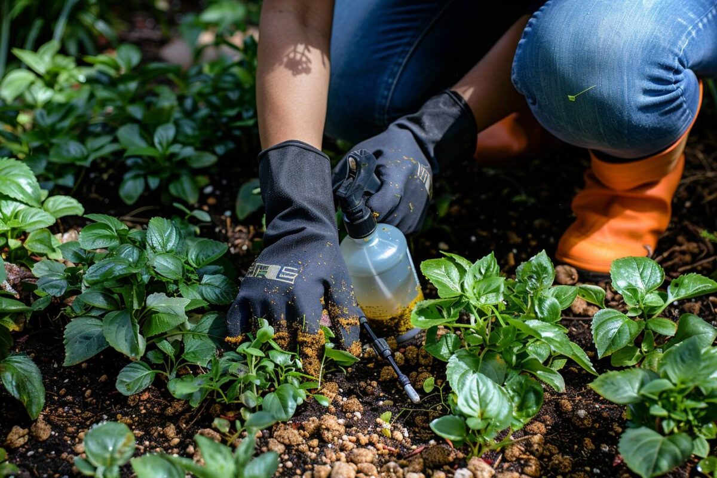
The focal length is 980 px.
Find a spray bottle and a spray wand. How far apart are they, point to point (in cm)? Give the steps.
Spray bottle: at (377, 263), depth: about 104.0 cm
Spray wand: at (389, 358), depth: about 101.7 cm
Offset across the image: about 9.8 cm
Depth offset = 104.0 - 101.7 = 2.3 cm
Straight-line distance = sqrt(offset across the image^2 + depth offset^2) = sqrt(9.8^2 + 2.3^2) = 10.1 cm
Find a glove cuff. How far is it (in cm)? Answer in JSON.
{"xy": [296, 185], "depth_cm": 105.8}
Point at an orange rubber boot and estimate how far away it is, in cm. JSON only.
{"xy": [622, 208], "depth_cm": 117.3}
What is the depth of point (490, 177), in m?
1.362
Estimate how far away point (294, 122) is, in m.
1.106
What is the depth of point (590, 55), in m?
1.056
